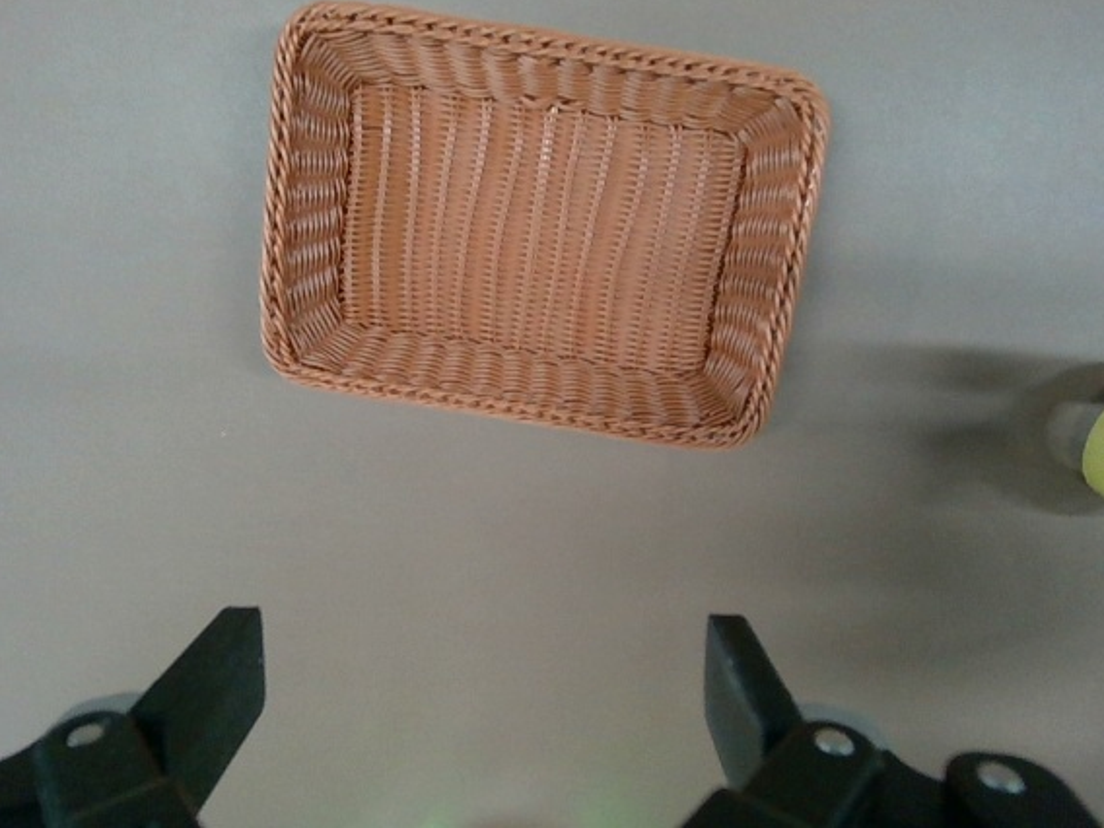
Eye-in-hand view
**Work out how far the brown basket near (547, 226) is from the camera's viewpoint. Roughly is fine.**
0.53 m

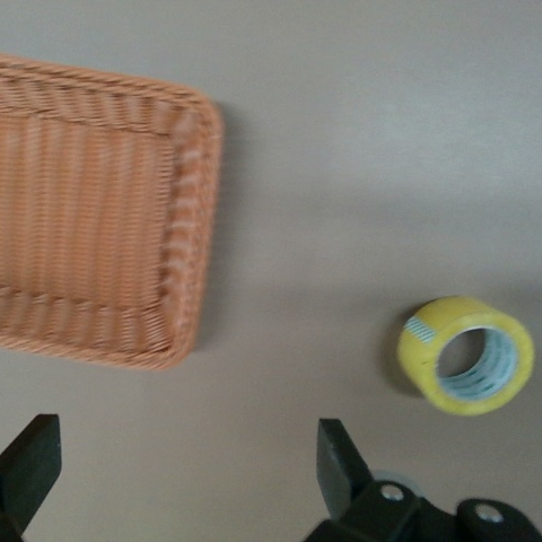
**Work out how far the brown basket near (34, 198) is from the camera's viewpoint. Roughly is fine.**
0.42 m

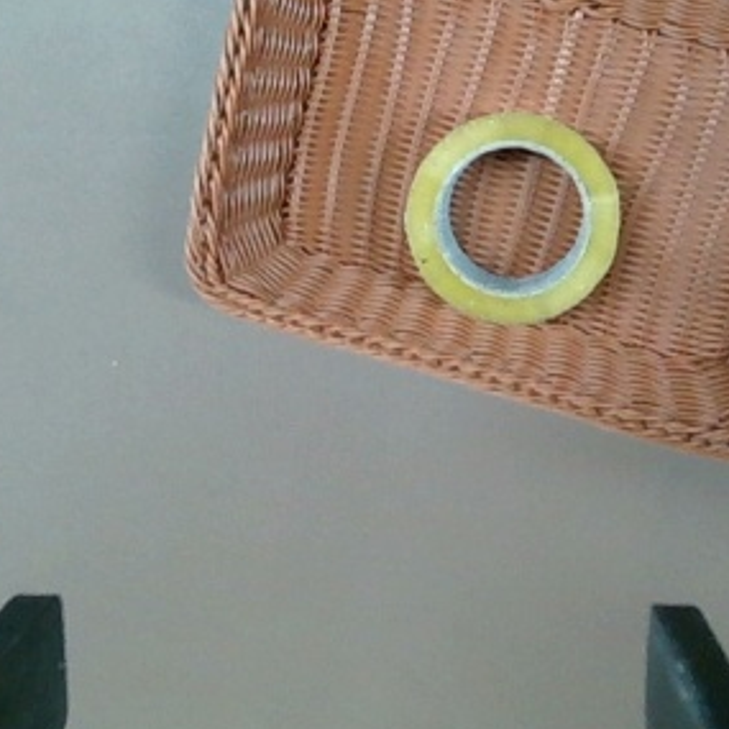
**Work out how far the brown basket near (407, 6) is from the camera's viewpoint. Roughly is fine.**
0.56 m

